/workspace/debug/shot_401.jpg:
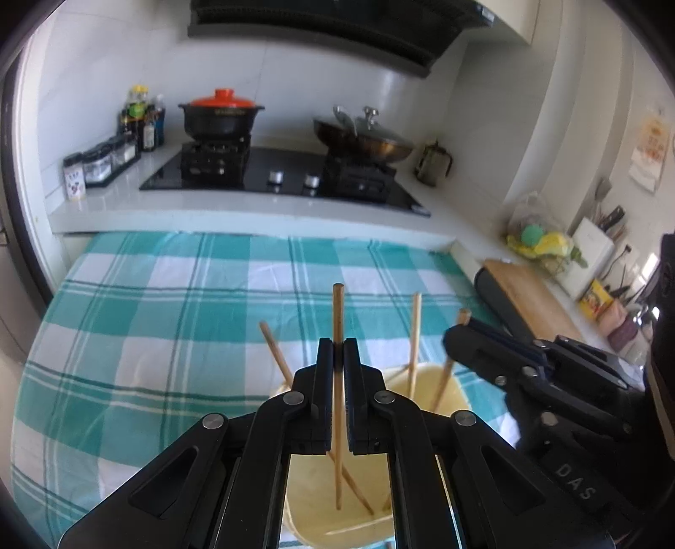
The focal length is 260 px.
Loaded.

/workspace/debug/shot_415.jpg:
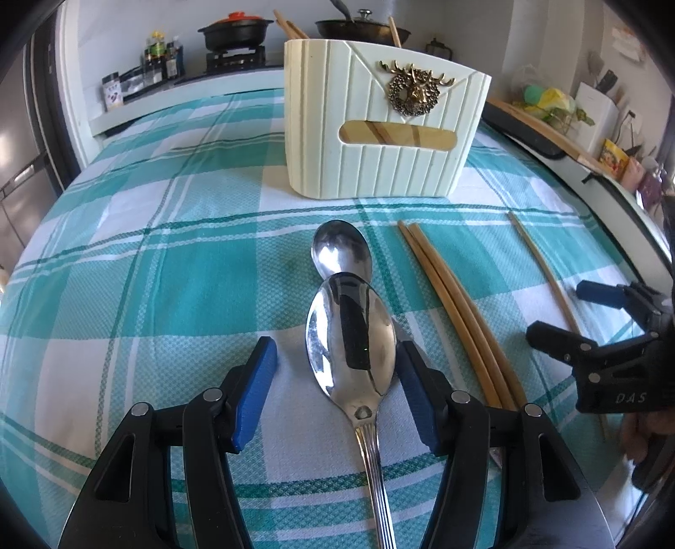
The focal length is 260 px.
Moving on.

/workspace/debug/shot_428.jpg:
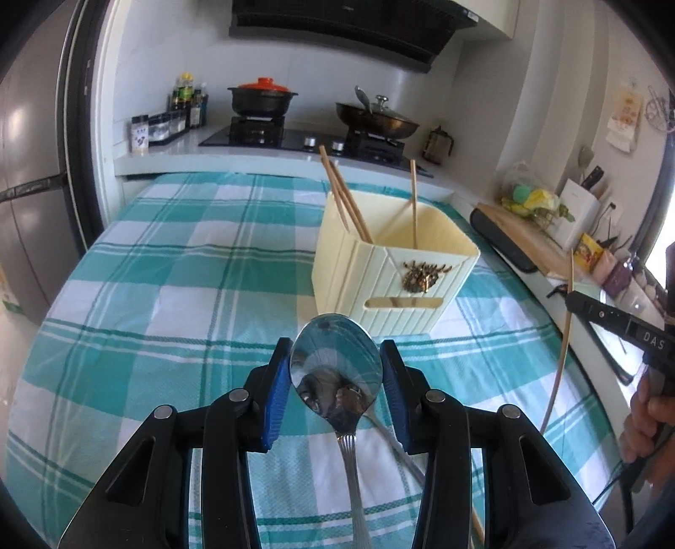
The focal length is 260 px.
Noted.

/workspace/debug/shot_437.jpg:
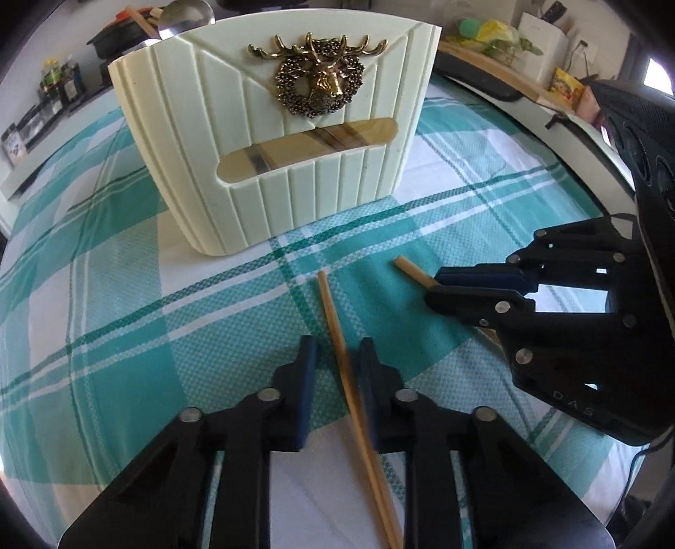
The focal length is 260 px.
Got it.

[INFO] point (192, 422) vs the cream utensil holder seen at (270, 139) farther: The cream utensil holder seen at (270, 139).
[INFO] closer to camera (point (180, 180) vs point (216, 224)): Point (180, 180).
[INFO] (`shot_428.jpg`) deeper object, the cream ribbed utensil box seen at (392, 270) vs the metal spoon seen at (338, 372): The cream ribbed utensil box.
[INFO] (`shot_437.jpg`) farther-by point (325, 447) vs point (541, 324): 2.3 cm.
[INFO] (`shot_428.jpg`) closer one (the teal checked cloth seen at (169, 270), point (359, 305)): Point (359, 305).
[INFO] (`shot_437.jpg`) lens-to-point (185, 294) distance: 13.3 cm.
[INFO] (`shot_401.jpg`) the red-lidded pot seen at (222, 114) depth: 50.4 cm.
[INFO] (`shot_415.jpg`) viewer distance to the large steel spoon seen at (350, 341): 10.5 cm.
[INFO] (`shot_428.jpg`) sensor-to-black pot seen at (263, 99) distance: 66.5 cm.
